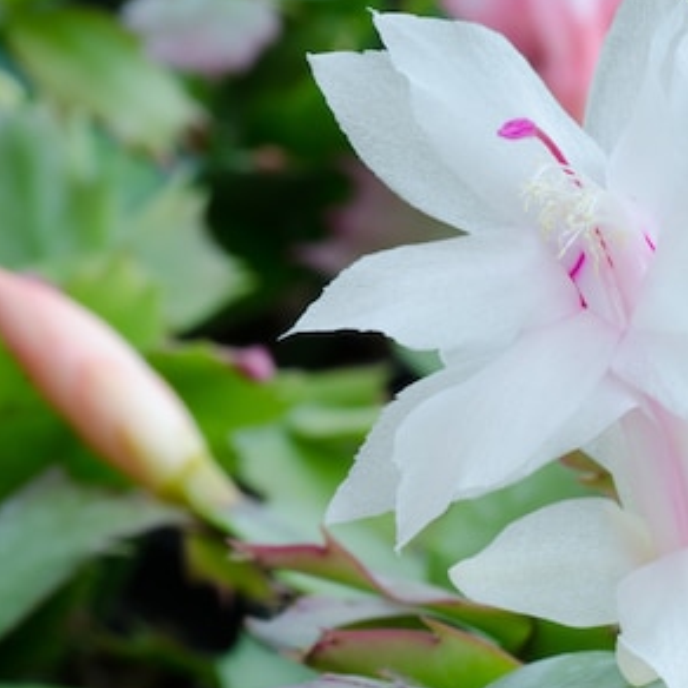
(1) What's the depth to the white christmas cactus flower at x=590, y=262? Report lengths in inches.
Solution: It's about 8.6 in away.
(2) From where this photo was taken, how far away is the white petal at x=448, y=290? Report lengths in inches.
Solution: I'd say 8.5 in.
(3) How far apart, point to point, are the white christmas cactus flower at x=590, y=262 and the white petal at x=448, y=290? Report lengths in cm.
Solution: I get 1.1 cm.
